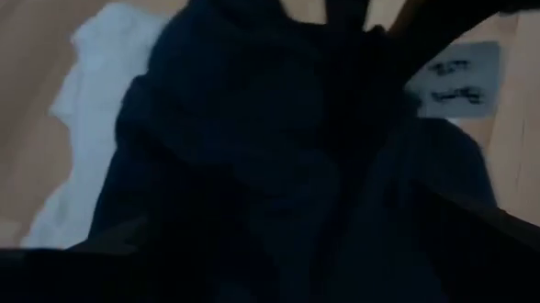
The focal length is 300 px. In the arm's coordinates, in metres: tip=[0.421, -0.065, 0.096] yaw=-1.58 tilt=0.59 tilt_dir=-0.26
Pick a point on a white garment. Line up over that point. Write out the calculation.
White garment: at (113, 40)
Spot straight below the gripper: (320, 193)
Offset right in the image ~ -0.116 m
Offset up in the image ~ 0.098 m
Image right, in the arm's axes = (cos(yaw), sin(yaw)) = (cos(-1.58), sin(-1.58)) = (-0.009, -1.000)
Image up, in the arm's axes = (-sin(yaw), cos(yaw)) = (1.000, -0.009)
Move = offset right * image right + offset up * image up = -0.116 * (-0.009, -1.000) + 0.098 * (1.000, -0.009) = (0.099, 0.115) m
New position = tip + move = (0.421, -0.065) + (0.099, 0.115) = (0.520, 0.050) m
Length of the move = sqrt(0.099**2 + 0.115**2) = 0.152 m
Already lined up (within 0.02 m)? 0.152 >= 0.02, so no
